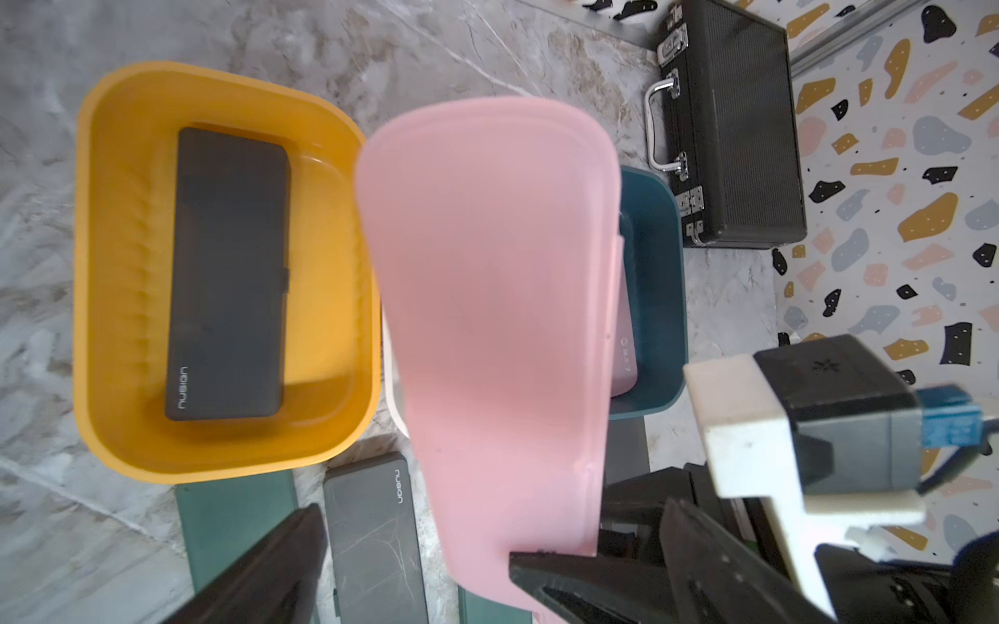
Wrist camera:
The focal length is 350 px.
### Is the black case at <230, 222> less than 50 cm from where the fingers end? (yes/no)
Yes.

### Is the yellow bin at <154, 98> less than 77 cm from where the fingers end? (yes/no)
Yes.

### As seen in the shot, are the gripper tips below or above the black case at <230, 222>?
Below.

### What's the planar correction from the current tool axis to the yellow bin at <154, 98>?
Left 21.7 cm, then up 10.8 cm.

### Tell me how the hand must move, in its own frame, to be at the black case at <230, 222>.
Left 18.9 cm, then up 3.5 cm, then forward 19.3 cm.

